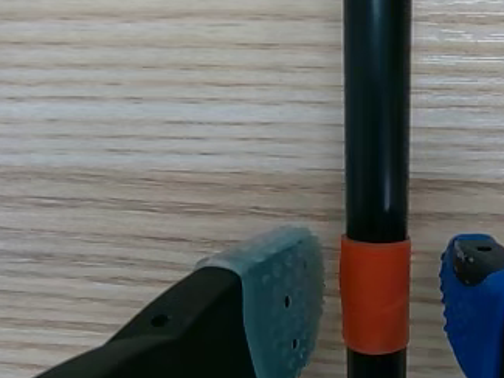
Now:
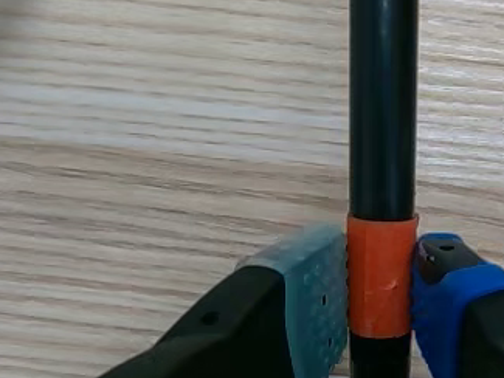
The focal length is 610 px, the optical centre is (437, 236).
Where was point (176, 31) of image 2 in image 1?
[147, 17]
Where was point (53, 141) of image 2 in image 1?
[25, 166]
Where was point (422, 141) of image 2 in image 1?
[469, 131]
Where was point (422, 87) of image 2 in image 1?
[467, 60]
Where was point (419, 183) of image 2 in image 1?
[468, 184]
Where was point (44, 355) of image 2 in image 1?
out of view
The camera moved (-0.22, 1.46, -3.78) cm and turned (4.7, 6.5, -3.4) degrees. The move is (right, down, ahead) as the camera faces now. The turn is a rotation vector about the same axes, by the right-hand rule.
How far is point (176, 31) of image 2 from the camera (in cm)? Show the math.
Same point in image 1: (147, 17)
Lens distortion: small
Without the rotation = (147, 17) rotated by (-4.7, -6.5, 3.4) degrees = (80, 41)
Shift in x = 80 − 176 = -96 px
Pixels from centre = 80 − 437 = -357 px
Depth = (focal length × move right − pixels from centre × move ahead) ÷ shift = (610 × (-0.22) − (-357) × (-3.78)) ÷ (-96) = (-134.2 − 1349.46) ÷ (-96) = -1483.66 ÷ (-96) = 15.5 cm
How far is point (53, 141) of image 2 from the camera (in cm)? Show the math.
Same point in image 1: (25, 166)
Lens distortion: too large to triangulate
Depth ≈ 16.0 cm
